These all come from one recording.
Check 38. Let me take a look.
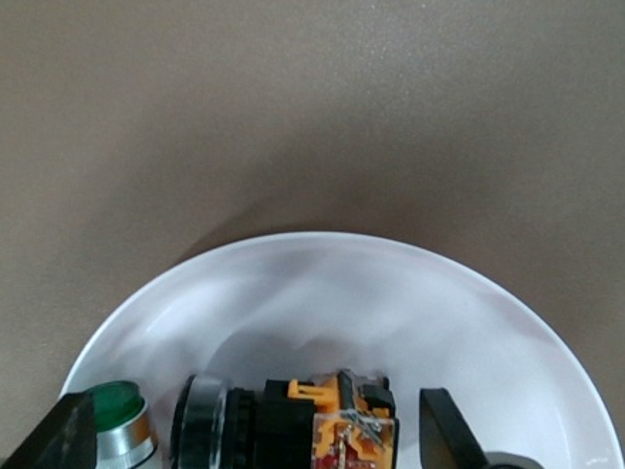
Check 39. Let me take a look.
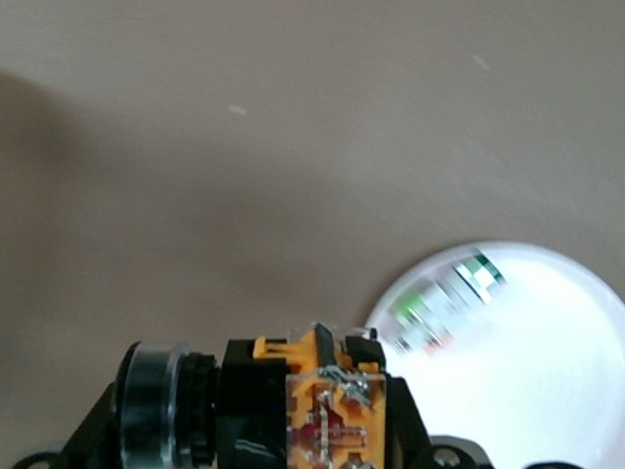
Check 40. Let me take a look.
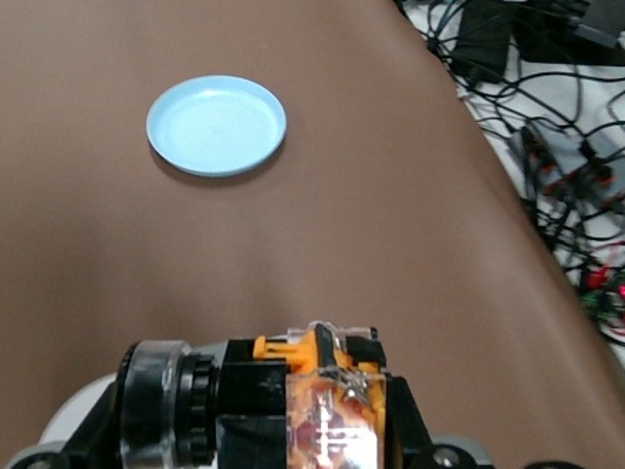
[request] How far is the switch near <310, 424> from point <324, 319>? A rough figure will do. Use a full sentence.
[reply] Measured point to point, the switch near <310, 424> and point <324, 319> are 467 millimeters apart.
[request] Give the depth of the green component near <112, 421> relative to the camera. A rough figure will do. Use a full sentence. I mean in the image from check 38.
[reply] The green component near <112, 421> is at a depth of 172 millimeters.
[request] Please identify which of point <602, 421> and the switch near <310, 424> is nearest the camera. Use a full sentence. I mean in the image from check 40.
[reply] Of the two, point <602, 421> and the switch near <310, 424>, the one nearest the camera is the switch near <310, 424>.
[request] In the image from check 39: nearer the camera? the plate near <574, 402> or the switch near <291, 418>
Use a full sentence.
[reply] Of the plate near <574, 402> and the switch near <291, 418>, the shallower in depth is the switch.
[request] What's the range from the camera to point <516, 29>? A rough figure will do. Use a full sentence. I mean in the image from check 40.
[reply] As far as I can tell, point <516, 29> is 914 millimeters from the camera.
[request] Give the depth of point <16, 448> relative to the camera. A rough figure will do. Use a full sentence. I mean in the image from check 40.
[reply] The z-distance from the camera to point <16, 448> is 502 millimeters.
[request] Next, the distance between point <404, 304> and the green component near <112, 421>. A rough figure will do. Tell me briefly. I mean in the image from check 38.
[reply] Straight-line distance, point <404, 304> to the green component near <112, 421>: 98 millimeters.
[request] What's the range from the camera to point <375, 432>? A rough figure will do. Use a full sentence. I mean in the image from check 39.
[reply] From where the picture was taken, point <375, 432> is about 135 millimeters away.
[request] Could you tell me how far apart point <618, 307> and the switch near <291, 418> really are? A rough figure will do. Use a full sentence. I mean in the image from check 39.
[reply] The distance separating point <618, 307> and the switch near <291, 418> is roughly 302 millimeters.
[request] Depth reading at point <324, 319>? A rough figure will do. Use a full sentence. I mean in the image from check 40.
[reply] Point <324, 319> sits 598 millimeters from the camera.
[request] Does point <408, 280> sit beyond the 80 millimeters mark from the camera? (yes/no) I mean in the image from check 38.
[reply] yes
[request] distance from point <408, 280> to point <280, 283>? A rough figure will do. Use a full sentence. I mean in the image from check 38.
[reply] Between point <408, 280> and point <280, 283>, the distance is 40 millimeters.
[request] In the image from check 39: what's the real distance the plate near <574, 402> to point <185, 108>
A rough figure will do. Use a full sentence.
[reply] The distance separating the plate near <574, 402> and point <185, 108> is roughly 331 millimeters.
